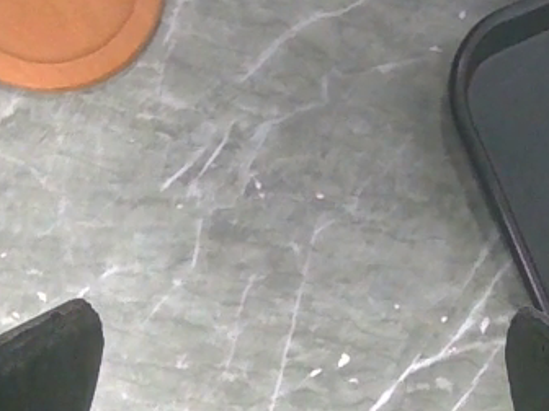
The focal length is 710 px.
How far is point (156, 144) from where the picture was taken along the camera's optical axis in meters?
0.293

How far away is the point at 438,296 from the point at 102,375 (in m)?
0.147

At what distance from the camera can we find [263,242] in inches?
11.75

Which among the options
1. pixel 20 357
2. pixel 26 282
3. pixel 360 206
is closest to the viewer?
pixel 20 357

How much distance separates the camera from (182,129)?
0.295m

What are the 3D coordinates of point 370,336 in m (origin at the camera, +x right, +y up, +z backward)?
(0.042, -0.058, -0.304)

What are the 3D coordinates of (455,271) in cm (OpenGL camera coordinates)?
(8.1, -3.0, -31.1)

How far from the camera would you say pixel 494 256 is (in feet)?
1.029

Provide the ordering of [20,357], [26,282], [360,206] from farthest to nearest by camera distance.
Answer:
[360,206] > [26,282] > [20,357]

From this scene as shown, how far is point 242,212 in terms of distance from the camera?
29.8 centimetres

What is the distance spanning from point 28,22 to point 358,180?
0.478 feet

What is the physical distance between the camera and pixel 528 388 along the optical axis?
12.6cm

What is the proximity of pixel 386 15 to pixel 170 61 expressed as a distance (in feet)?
0.313

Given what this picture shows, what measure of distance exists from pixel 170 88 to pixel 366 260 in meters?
0.109

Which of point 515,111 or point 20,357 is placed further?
point 515,111

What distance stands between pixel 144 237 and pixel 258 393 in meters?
0.081

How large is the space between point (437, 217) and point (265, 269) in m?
0.080

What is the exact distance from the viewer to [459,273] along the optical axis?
31.1 cm

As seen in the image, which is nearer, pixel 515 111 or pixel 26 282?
pixel 26 282

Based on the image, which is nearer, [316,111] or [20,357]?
[20,357]

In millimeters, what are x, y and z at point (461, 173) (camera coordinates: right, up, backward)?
(84, 14, -312)

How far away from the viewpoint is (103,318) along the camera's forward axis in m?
0.288

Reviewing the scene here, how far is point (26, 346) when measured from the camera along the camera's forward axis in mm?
117
